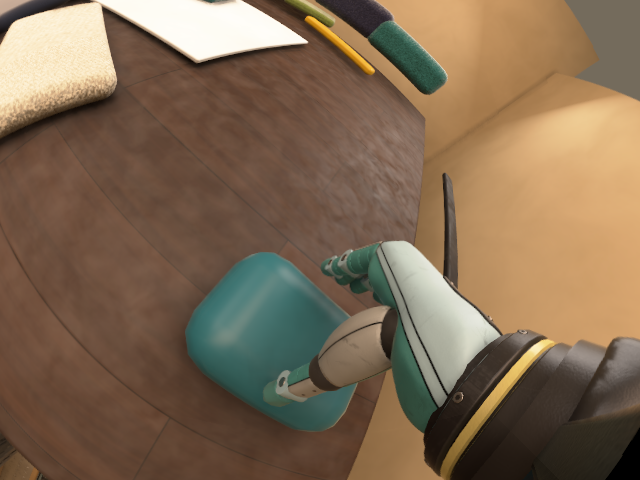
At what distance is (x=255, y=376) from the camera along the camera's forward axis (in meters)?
0.164

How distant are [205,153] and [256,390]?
0.980 feet

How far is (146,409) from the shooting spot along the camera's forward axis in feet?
0.490

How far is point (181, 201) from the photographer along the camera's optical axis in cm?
26.0

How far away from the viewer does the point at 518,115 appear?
3.974 ft

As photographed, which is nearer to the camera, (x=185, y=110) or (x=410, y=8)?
(x=185, y=110)

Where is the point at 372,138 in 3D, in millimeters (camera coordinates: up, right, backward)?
(288, 149, -650)

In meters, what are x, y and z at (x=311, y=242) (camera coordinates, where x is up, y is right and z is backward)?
(-0.004, -0.012, -0.355)

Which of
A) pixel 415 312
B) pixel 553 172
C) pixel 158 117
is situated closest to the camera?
pixel 415 312

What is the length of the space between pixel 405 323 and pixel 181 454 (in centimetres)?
24.7

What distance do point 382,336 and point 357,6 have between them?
1.497 m

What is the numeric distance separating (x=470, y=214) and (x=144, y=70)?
1372mm

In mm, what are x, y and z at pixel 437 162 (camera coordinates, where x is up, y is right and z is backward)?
(671, 1018, -1901)

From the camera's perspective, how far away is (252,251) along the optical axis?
0.961 ft

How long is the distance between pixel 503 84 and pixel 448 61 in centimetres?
49.8

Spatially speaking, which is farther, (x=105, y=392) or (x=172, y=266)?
(x=172, y=266)

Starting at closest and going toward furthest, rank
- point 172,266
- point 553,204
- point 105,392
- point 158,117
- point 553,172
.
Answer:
point 105,392 < point 172,266 < point 158,117 < point 553,204 < point 553,172

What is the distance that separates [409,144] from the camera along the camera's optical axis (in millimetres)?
845

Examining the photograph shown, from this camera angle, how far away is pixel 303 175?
15.98 inches

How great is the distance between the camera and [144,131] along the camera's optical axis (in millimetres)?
256

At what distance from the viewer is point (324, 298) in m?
0.234

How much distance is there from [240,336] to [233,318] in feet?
0.049

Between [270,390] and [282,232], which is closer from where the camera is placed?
[270,390]
